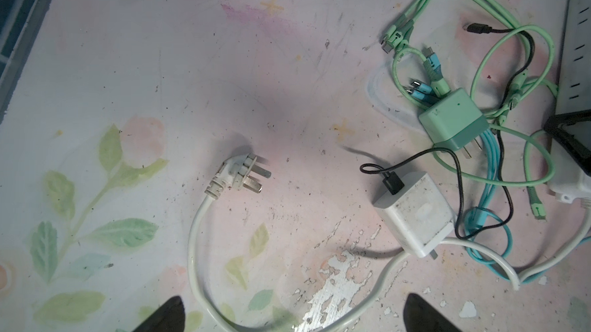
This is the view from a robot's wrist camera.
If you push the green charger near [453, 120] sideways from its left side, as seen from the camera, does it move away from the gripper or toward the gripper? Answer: Away from the gripper
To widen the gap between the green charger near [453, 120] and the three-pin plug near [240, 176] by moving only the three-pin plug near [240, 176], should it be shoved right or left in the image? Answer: Left
